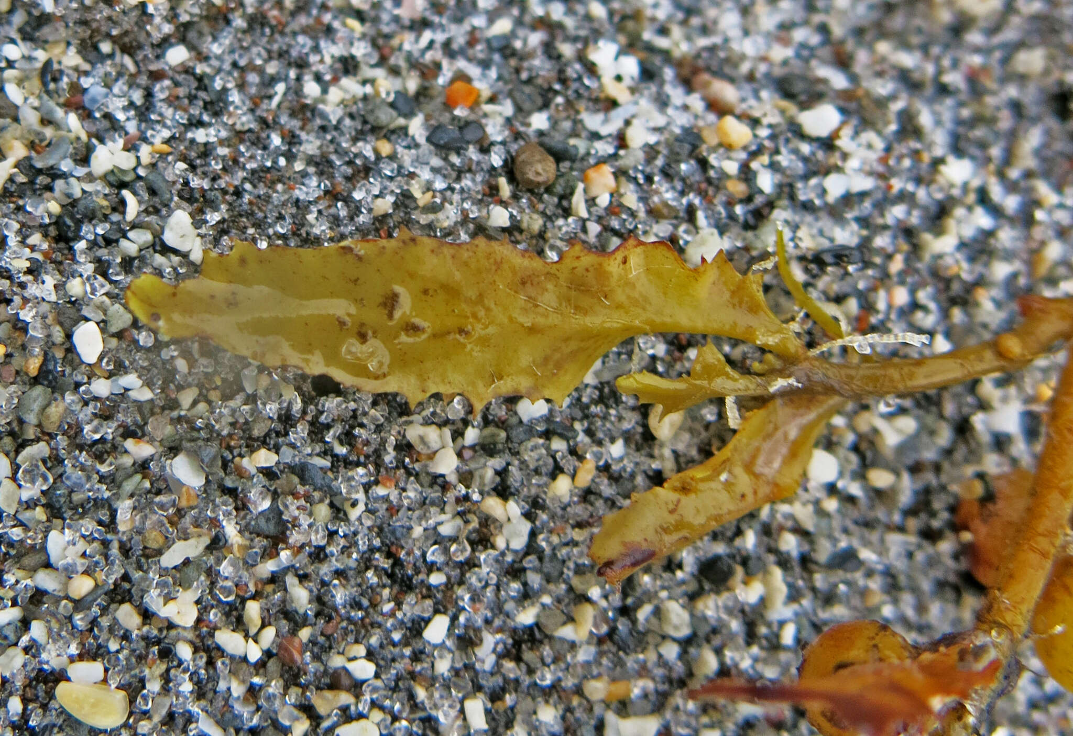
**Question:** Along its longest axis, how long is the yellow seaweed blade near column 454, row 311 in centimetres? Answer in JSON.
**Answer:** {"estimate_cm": 3.5}

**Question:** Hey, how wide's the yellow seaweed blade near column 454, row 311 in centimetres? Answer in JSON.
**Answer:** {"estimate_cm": 0.8}

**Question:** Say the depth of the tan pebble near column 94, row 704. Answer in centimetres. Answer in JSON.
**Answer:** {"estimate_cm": 5.8}

